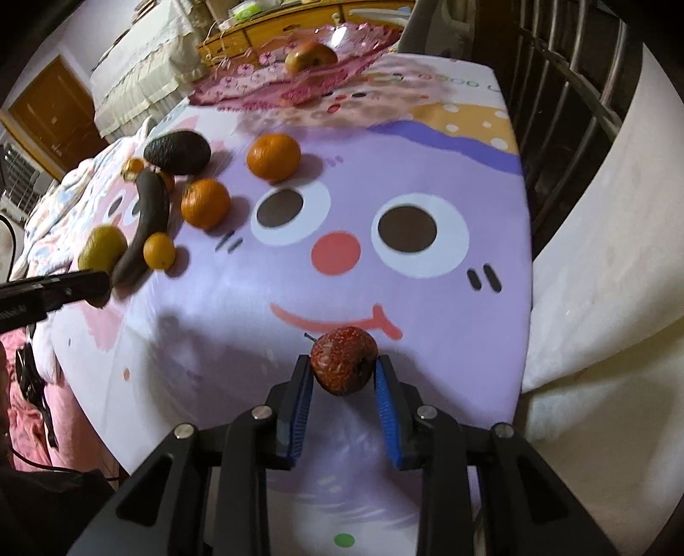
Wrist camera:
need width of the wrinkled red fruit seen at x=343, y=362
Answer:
3.2 cm
